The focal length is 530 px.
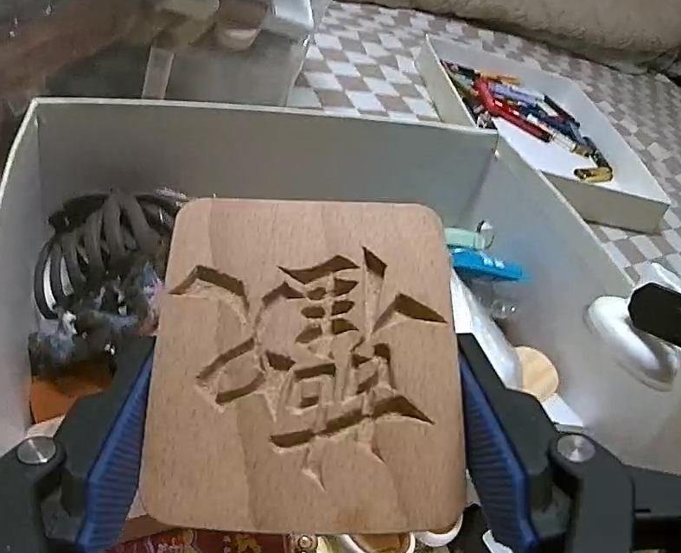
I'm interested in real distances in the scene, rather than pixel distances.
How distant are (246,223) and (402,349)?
4.4 cm

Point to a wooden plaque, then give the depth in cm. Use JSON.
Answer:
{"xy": [306, 360], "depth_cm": 10.4}

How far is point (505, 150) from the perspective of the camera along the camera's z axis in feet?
1.145

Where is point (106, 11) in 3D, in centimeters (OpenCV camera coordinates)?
(-15.8, -17.7, 30.1)

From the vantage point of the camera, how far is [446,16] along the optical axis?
928 mm

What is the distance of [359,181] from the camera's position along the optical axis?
1.114 ft

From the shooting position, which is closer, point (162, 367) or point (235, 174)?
point (162, 367)

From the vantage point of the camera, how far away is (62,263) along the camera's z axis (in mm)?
244

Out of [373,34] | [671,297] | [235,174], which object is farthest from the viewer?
[373,34]

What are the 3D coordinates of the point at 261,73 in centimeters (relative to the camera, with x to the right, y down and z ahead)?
(-6.6, -17.1, 41.9)

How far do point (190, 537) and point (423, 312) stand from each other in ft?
0.406

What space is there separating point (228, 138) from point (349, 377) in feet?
0.706

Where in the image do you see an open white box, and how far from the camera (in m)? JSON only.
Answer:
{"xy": [237, 136], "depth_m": 0.286}

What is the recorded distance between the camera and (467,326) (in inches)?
9.91

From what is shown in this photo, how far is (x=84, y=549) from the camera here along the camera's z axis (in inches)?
2.52

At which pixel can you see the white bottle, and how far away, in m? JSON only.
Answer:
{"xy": [630, 339], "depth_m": 0.187}

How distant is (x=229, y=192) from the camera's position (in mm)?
310

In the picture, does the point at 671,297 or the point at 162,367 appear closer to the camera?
the point at 162,367

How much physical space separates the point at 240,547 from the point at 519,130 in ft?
2.030

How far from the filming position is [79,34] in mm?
302
